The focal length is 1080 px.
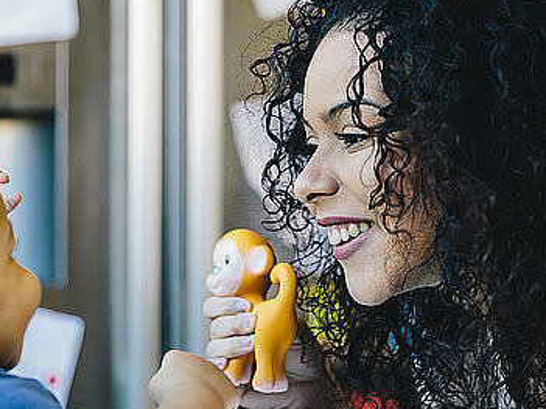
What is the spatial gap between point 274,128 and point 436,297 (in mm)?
303

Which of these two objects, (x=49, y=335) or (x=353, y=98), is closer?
(x=353, y=98)

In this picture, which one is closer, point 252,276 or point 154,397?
point 154,397

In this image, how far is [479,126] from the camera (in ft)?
3.03

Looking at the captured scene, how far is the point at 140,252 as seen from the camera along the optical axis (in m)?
1.67

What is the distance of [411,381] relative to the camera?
1158 millimetres

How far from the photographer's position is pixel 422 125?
2.98 feet

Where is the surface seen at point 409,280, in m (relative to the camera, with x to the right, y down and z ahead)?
(0.12, 0.07, 0.98)

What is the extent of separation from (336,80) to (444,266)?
0.19 meters

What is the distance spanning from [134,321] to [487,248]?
34.0 inches

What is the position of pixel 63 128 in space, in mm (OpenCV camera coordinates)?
(-323, -117, 1657)

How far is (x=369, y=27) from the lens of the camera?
962 mm

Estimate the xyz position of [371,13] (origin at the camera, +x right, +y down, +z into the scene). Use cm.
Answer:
(9, -17, 98)

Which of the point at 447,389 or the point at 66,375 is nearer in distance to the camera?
the point at 447,389

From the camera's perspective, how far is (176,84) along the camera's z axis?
170 centimetres

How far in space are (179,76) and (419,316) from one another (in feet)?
2.30

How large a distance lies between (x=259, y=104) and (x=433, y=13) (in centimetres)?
64

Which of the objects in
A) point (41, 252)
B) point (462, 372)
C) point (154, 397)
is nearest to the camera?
point (154, 397)

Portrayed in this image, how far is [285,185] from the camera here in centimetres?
125

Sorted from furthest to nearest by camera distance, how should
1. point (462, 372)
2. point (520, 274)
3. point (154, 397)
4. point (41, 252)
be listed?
point (41, 252) > point (462, 372) > point (520, 274) > point (154, 397)

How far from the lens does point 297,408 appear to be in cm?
131

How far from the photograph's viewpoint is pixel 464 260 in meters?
0.94

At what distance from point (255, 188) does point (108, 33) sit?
332mm
